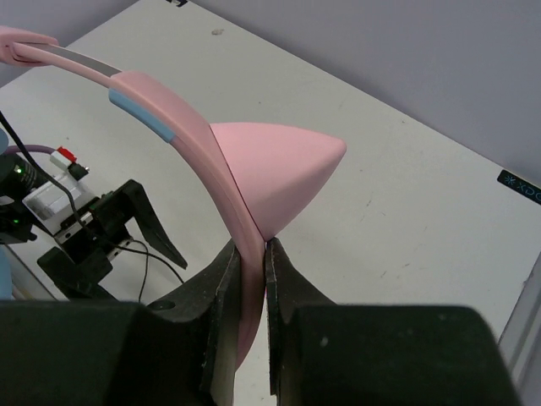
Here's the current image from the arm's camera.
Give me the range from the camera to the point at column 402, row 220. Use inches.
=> Close to 23.2 in.
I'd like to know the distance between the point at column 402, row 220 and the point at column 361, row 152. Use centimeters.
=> I'd say 15.9 cm.
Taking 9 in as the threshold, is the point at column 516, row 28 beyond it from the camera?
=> yes
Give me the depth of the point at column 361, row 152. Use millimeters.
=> Maybe 659 mm.
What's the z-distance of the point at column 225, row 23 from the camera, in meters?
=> Approximately 0.851 m.
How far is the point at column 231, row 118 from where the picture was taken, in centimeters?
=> 70.4 cm.
